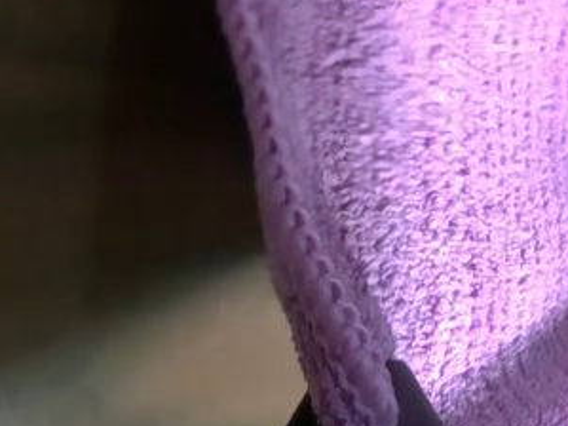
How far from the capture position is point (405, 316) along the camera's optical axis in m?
0.12

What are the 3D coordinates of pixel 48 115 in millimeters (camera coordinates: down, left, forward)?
(-12, 29, 80)

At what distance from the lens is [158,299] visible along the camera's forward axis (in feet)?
0.34

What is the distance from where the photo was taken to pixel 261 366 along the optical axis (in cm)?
12.6

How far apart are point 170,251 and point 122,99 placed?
26 mm

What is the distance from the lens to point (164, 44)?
0.09m

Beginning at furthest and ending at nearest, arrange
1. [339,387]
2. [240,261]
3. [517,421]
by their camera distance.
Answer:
1. [517,421]
2. [240,261]
3. [339,387]

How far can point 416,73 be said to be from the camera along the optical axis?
0.368 feet

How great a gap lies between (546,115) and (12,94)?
0.12 m

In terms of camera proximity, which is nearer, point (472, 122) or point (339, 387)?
point (339, 387)

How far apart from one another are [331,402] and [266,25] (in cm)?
5.3

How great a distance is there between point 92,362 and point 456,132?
0.261ft

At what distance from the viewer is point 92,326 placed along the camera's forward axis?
0.316 ft

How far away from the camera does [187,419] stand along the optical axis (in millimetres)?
118

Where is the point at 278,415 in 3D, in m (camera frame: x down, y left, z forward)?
(0.043, 0.001, 0.136)

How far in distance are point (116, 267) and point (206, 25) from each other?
3.8 centimetres

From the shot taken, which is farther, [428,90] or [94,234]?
[428,90]

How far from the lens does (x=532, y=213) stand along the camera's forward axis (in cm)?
15.1

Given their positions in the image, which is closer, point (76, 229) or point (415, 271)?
point (76, 229)

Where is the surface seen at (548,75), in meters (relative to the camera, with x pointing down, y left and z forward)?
(-0.033, -0.064, 0.142)

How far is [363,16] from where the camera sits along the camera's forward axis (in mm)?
101

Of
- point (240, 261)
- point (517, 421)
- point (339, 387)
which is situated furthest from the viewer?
point (517, 421)

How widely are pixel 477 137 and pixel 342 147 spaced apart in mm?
40
